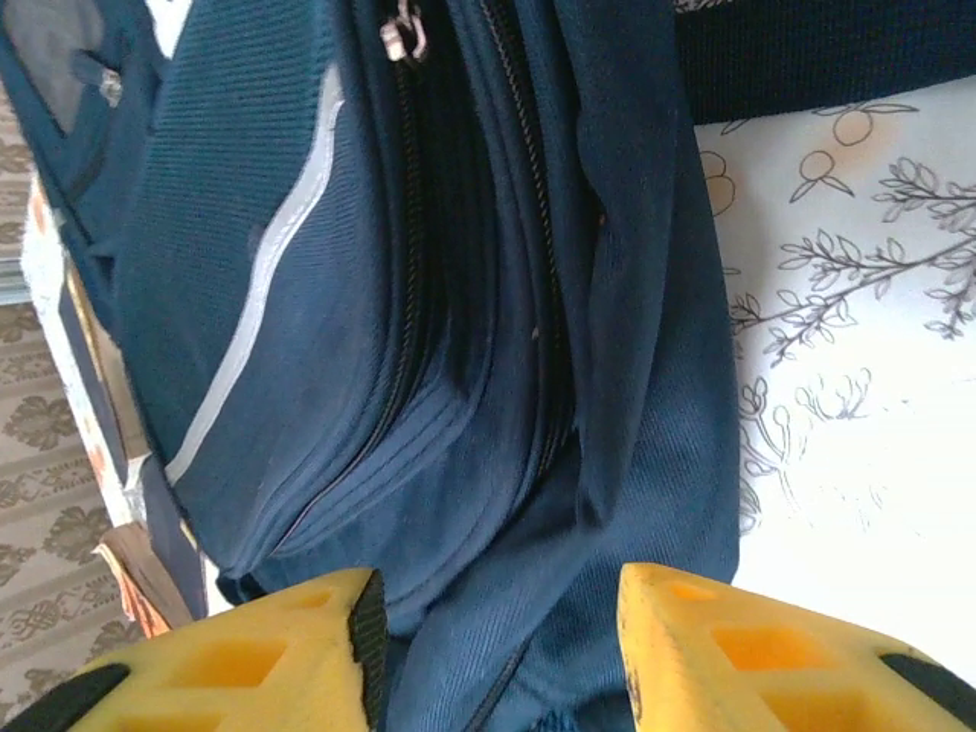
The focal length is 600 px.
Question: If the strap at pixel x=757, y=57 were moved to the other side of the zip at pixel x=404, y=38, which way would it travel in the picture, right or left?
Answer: left

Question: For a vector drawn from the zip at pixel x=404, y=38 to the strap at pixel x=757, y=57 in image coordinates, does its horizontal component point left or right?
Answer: right

